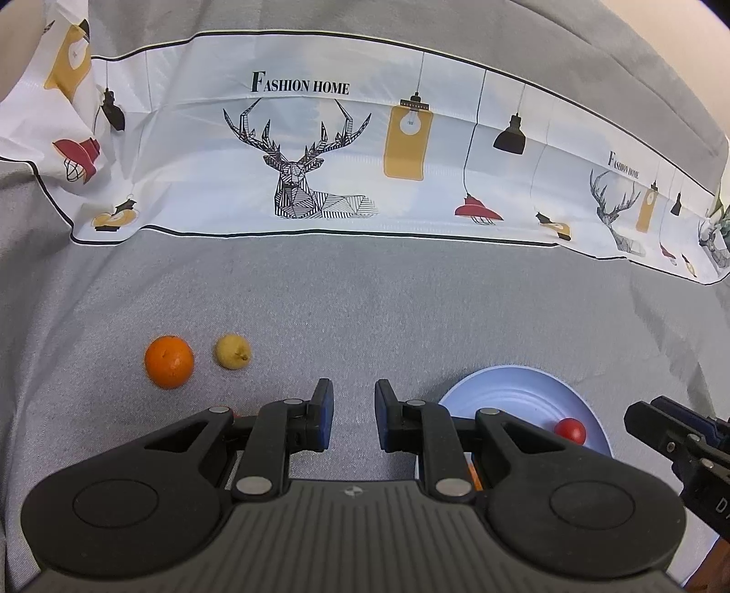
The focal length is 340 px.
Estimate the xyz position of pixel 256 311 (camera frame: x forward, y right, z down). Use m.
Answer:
(0.288, -0.087, 0.005)

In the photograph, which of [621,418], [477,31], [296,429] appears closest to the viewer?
[296,429]

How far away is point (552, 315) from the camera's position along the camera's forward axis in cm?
35.5

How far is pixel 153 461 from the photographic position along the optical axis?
6.1 cm

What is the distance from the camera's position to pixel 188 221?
33.3cm

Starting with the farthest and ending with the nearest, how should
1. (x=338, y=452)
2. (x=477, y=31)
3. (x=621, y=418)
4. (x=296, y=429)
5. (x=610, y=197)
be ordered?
(x=610, y=197) → (x=477, y=31) → (x=621, y=418) → (x=338, y=452) → (x=296, y=429)

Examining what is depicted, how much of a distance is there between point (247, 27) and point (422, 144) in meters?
0.293

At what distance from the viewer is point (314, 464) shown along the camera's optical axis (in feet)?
0.718

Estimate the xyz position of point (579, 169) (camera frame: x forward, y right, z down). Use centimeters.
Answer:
(48.7, 40.9, -25.0)

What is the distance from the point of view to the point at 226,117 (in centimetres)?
36.8

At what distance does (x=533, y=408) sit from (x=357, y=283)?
0.675ft

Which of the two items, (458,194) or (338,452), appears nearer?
(338,452)

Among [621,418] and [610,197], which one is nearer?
[621,418]

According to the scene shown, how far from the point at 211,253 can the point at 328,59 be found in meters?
0.282

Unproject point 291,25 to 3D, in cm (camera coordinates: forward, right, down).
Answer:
(30.2, -7.8, -33.8)

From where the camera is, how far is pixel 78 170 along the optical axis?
0.247m

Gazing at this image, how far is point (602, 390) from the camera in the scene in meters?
0.300

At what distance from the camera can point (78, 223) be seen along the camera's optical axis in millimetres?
278

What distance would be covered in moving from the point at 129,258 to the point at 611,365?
554 millimetres

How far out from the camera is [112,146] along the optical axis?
0.317 metres

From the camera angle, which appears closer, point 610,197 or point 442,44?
point 442,44

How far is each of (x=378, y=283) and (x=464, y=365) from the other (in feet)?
0.378

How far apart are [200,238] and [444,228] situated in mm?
288
